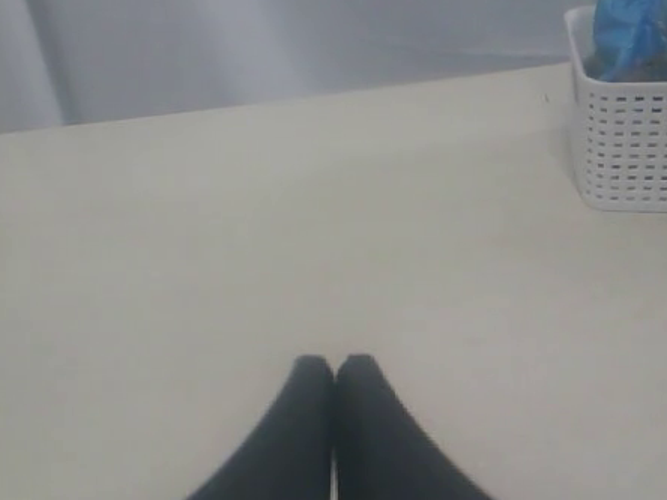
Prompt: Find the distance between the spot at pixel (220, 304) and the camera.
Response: 47.1 cm

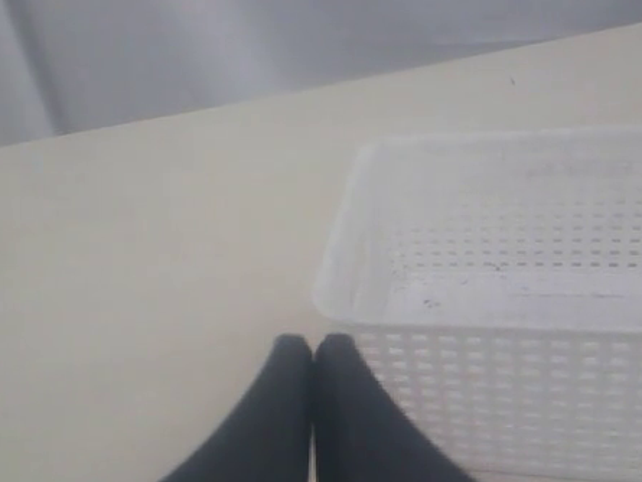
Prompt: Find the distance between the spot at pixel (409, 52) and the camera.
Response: 93.7 cm

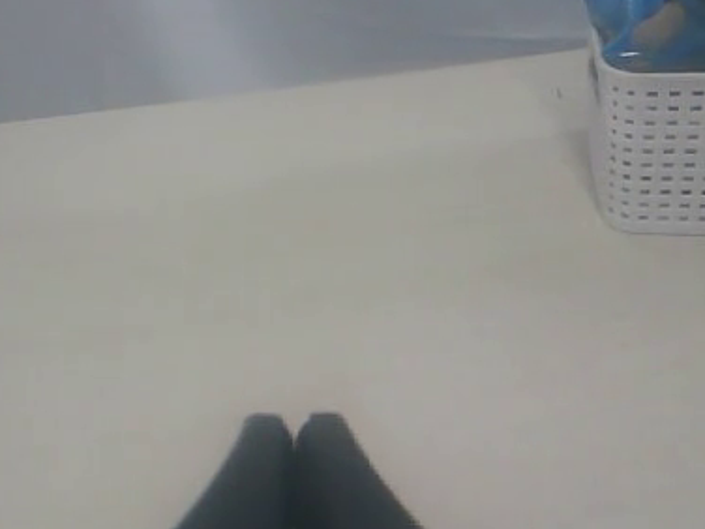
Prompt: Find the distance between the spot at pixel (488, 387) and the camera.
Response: 42.7 cm

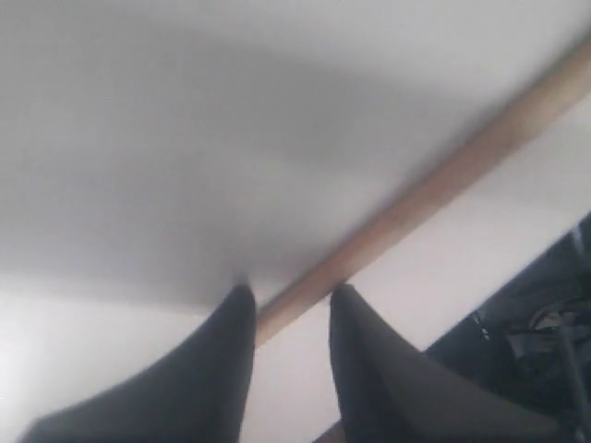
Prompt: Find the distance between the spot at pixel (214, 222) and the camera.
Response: 10.1 cm

